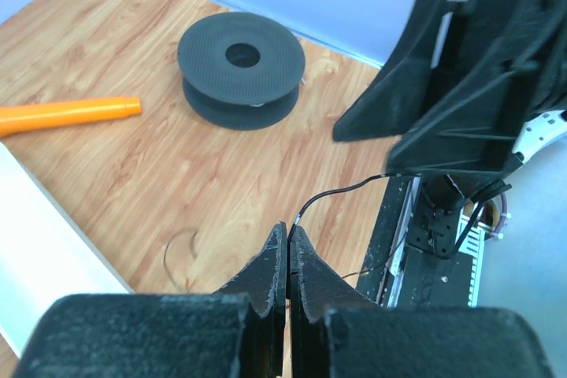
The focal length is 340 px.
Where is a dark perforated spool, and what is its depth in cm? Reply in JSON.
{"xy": [240, 54], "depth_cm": 54.7}
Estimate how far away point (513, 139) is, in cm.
19.3
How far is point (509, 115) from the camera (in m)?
0.191
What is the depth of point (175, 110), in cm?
54.7
